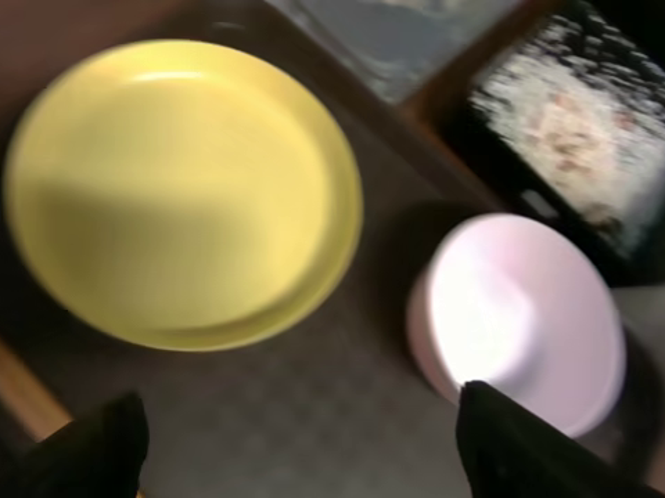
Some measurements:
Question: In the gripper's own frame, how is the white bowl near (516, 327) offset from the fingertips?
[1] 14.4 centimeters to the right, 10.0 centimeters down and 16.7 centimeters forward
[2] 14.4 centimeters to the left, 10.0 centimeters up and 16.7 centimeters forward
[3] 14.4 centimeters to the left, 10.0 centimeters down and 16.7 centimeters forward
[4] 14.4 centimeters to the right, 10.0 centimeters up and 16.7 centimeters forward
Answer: 1

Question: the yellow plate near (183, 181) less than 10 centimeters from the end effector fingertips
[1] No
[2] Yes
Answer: 1

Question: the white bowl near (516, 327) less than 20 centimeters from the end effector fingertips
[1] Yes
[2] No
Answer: 2

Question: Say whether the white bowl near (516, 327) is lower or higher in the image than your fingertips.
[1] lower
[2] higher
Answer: 2

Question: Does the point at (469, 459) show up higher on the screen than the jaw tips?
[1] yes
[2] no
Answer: 2

